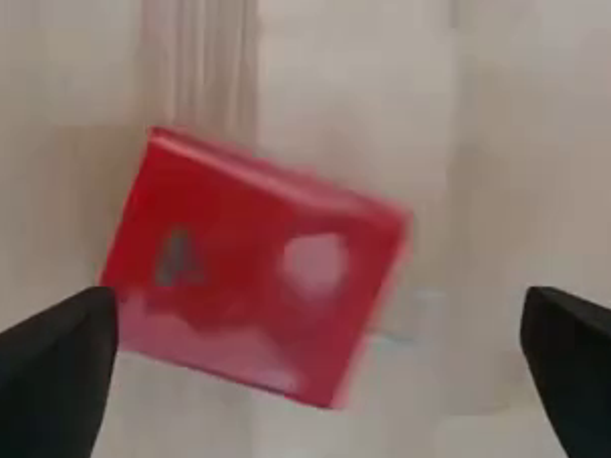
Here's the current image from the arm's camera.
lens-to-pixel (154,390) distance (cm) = 15.7
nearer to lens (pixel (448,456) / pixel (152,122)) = pixel (152,122)
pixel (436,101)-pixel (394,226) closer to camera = pixel (394,226)
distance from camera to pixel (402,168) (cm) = 15.8
